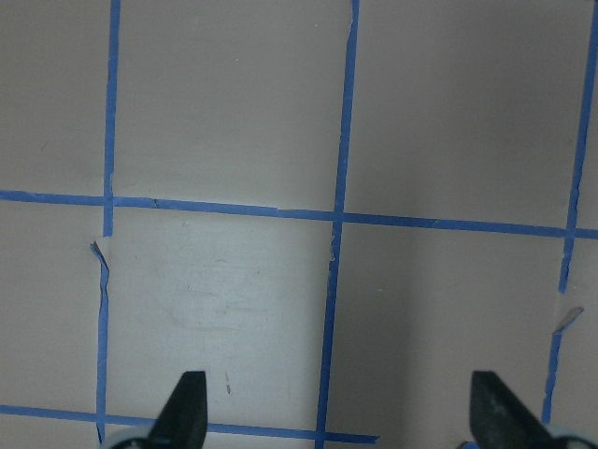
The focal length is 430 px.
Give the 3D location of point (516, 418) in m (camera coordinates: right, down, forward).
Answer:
(0.057, 0.052, 0.114)

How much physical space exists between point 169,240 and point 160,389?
162 mm

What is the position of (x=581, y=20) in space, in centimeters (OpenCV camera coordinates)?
(27.7, -20.2, 42.6)

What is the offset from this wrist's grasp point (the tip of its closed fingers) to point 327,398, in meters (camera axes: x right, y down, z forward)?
(0.014, 0.128, 0.302)

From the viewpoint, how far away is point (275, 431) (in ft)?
1.530

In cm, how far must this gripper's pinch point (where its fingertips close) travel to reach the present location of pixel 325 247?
29.0

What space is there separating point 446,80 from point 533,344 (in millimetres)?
290

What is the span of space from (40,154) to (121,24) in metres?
0.156

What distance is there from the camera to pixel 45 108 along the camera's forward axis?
1.444 ft

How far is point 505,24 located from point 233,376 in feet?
1.494

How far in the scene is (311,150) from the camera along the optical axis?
0.440 metres

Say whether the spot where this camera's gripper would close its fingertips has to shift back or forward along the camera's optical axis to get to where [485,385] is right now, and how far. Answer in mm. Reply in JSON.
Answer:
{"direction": "back", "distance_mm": 27}

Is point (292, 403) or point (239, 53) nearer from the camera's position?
point (239, 53)

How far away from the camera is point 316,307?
0.454 metres

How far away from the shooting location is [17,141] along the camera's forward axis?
444 mm

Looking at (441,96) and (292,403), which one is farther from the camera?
(292,403)

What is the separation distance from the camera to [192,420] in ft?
0.423

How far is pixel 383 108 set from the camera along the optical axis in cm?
43.6

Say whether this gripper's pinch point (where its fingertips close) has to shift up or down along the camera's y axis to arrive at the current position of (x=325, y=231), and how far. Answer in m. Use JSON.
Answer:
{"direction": "up", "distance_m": 0.050}

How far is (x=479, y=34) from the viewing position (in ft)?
1.407

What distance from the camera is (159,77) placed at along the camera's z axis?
1.431 ft

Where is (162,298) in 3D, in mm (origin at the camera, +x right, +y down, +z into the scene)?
(-149, 79, 456)

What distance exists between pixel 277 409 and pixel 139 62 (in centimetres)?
38.8

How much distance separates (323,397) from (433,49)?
37.7 cm
